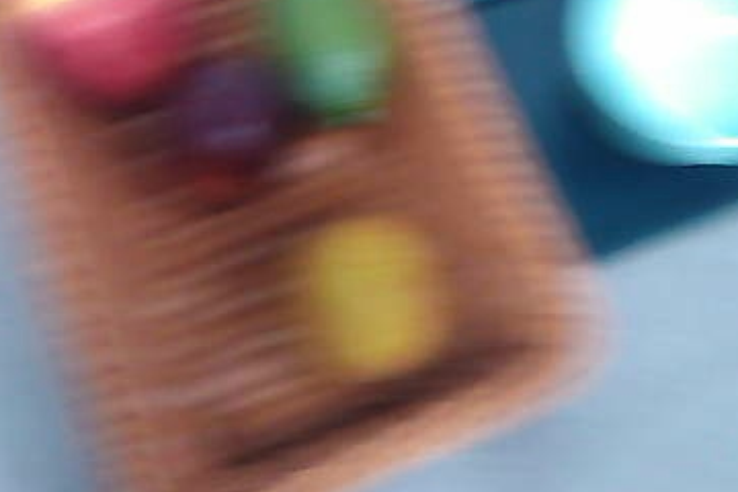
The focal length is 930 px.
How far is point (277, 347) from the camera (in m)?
0.424
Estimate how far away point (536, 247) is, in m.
0.385
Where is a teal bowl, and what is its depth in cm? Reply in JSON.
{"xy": [732, 42], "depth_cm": 46.8}
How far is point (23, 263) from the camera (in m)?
0.438
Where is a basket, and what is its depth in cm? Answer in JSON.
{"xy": [228, 441], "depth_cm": 41.0}
